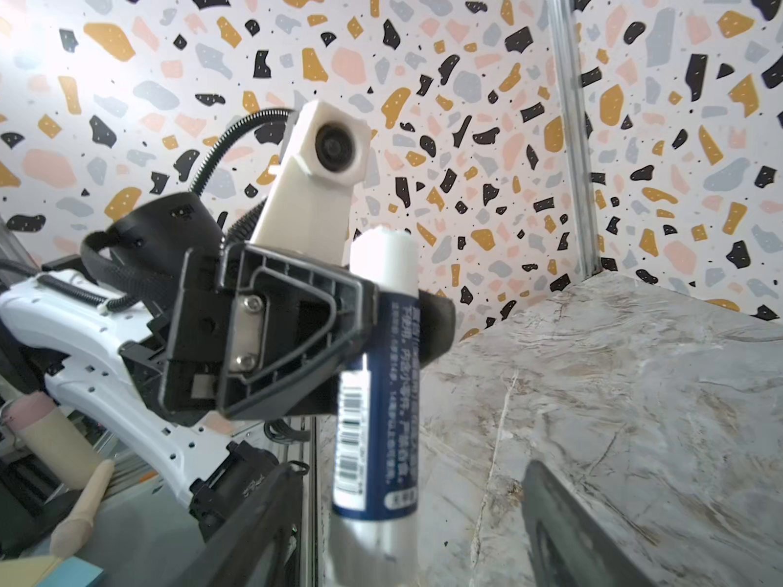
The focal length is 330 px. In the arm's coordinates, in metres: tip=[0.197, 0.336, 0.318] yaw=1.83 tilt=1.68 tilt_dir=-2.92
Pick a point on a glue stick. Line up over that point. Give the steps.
Glue stick: at (375, 406)
Going straight down, the gripper lands at: (406, 478)
Gap right in the picture ≈ -0.003 m
Gap up in the picture ≈ 0.005 m
Picture right, in the arm's axes = (cos(yaw), sin(yaw)) = (cos(1.83), sin(1.83)) = (-0.256, 0.967)
Picture up, in the arm's axes = (-sin(yaw), cos(yaw)) = (-0.967, -0.256)
Move = gap right × picture right + gap up × picture up = -0.003 × (-0.256, 0.967) + 0.005 × (-0.967, -0.256) = (-0.004, -0.004) m
New position = tip + move = (0.197, 0.336) + (-0.004, -0.004) = (0.193, 0.332) m
Distance to move = √((-0.004)² + (-0.004)²) = 0.006 m
Already lined up (within 0.02 m)? 0.006 < 0.02, so yes
